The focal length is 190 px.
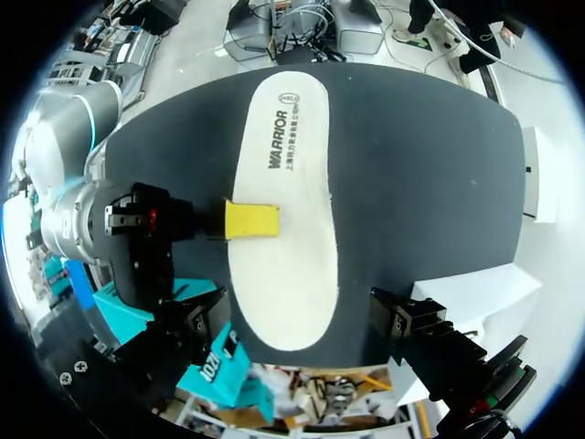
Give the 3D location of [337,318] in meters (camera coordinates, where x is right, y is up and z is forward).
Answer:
(0.082, -0.193, 0.360)

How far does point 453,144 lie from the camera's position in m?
0.245

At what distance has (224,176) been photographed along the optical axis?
310mm

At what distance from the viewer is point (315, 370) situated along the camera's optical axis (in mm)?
1283

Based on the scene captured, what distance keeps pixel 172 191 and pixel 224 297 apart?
33.6 cm

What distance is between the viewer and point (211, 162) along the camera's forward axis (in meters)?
0.306

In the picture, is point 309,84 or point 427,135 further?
point 427,135

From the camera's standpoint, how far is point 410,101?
0.240m

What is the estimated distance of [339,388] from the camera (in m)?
1.167

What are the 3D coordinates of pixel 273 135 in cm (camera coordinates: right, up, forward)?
(-1.9, 6.9, 13.9)

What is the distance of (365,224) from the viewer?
0.304m

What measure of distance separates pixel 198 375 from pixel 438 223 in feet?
1.691

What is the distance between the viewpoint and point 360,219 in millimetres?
303

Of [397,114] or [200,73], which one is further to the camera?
[200,73]

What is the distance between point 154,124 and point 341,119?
395mm

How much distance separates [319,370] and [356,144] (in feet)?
5.535

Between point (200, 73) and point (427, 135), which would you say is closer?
point (427, 135)

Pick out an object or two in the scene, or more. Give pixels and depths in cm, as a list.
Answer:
- insole [284, 210]: 14.1 cm
